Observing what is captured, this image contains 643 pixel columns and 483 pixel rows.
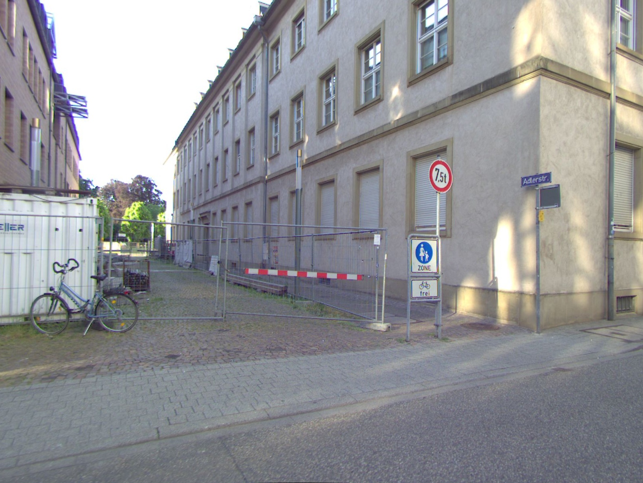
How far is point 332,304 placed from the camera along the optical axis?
10.2m

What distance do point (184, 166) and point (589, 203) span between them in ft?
128

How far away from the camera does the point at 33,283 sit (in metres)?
7.01

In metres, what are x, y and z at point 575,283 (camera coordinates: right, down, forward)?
(5.54, 0.87, 8.93)

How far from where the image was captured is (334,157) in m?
15.0

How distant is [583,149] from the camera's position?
910cm

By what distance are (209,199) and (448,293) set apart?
2476cm

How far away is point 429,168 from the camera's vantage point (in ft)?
24.1

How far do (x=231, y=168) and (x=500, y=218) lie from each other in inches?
807

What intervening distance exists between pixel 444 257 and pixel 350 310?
9.22 feet

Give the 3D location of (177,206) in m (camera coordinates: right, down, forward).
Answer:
(-17.29, -4.04, 46.60)

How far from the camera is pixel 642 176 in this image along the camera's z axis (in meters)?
10.5

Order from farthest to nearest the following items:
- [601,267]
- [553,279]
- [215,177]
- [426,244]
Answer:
[215,177] → [601,267] → [553,279] → [426,244]

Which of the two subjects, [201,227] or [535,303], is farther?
[201,227]

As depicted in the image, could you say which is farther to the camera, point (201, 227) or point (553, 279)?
point (201, 227)

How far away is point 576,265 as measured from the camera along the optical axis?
8962 mm

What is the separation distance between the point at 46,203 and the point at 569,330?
1005 centimetres

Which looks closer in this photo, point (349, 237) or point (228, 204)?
point (349, 237)

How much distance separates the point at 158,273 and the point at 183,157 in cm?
2736

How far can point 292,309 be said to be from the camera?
8.00 meters

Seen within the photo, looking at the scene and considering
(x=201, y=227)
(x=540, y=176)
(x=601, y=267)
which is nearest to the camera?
(x=540, y=176)

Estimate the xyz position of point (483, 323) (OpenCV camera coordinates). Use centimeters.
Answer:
(328, 159, 819)

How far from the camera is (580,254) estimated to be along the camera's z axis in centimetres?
904
